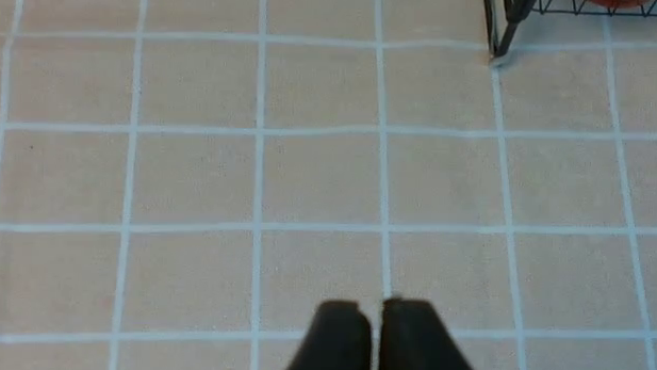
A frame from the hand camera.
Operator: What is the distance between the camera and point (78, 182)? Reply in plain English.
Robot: Looks like 36.1 centimetres.
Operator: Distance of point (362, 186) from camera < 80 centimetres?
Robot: yep
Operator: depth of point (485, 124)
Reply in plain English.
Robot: I'd estimate 38.0 centimetres.
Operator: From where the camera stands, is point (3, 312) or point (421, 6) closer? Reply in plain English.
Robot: Should be point (3, 312).
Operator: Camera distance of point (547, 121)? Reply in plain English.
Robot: The depth is 38.3 centimetres.
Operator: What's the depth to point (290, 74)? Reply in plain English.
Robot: Somewhere near 38.2 centimetres.
